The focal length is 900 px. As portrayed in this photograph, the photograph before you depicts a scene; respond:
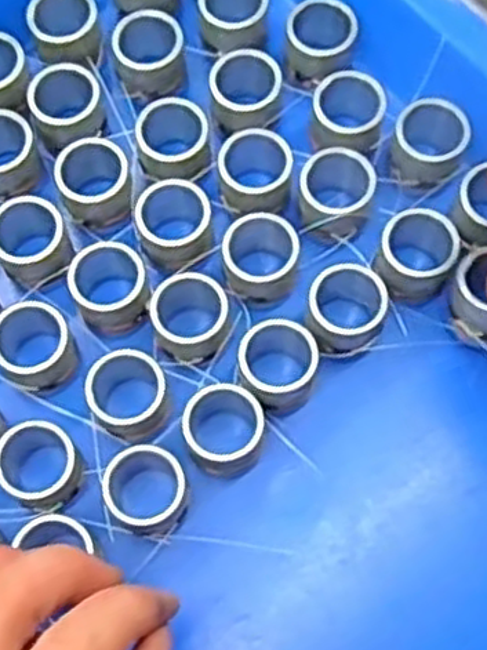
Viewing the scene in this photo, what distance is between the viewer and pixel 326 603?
0.273 m

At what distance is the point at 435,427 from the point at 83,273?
5.05 inches

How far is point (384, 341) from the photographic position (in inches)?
11.93

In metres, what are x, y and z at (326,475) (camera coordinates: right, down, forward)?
(0.027, 0.049, 0.286)

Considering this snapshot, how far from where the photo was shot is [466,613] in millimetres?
274

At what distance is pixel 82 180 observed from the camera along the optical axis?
321 mm

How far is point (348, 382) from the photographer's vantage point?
0.298 metres

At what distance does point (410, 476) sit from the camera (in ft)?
0.942

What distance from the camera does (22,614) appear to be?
0.201 meters

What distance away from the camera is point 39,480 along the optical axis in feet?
0.947

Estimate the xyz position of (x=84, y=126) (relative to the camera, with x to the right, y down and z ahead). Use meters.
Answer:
(-0.055, -0.068, 0.322)

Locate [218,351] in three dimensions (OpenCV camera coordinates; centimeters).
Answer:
(-0.8, 0.9, 29.7)

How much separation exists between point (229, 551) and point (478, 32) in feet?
0.627

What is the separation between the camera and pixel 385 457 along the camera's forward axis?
0.289 meters
